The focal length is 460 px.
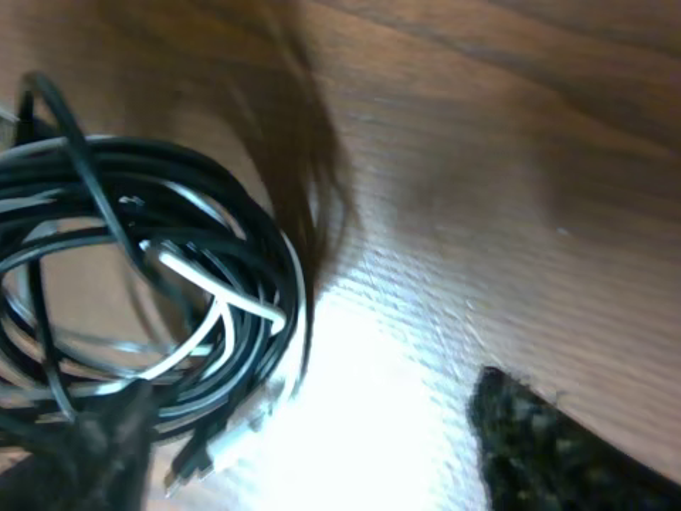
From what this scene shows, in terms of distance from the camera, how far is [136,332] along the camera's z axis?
19.5 centimetres

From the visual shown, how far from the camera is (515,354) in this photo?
0.149 metres

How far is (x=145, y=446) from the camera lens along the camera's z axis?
3.70 inches

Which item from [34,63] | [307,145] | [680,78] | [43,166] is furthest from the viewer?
[34,63]

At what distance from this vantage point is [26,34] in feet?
0.621

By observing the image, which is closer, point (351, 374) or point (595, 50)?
point (595, 50)

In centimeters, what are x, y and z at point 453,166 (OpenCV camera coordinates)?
(3.5, -2.8, 14.6)

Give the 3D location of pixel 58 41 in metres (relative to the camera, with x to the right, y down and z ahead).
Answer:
(-0.120, -0.091, 0.185)

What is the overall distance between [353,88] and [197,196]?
6.4 centimetres

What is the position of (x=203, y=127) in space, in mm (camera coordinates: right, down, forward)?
(-52, -48, 170)

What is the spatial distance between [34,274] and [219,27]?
0.105 meters

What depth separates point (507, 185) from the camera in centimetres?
14.2

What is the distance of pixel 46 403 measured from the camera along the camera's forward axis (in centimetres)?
13.0

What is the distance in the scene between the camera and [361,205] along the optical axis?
156 mm

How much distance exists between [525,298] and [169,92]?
0.146 meters

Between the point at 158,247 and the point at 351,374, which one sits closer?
the point at 158,247

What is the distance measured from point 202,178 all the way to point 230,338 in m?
0.052

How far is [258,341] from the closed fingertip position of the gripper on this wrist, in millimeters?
53

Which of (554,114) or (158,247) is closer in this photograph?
(158,247)

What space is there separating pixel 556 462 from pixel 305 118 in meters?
0.123

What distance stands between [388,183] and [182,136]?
8.2 centimetres

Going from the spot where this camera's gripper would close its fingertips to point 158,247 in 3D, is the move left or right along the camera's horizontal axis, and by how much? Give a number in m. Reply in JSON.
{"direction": "left", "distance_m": 0.039}

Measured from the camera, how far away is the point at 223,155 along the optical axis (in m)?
0.169

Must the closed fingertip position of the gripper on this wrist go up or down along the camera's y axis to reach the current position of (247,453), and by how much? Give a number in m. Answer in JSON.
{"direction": "down", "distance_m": 0.047}

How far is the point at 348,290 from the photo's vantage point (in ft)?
0.533

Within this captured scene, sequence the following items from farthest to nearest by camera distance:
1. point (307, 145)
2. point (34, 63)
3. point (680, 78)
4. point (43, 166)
point (34, 63)
point (307, 145)
point (680, 78)
point (43, 166)

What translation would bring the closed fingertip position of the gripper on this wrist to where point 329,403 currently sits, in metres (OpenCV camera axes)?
(0.004, 0.021, 0.077)
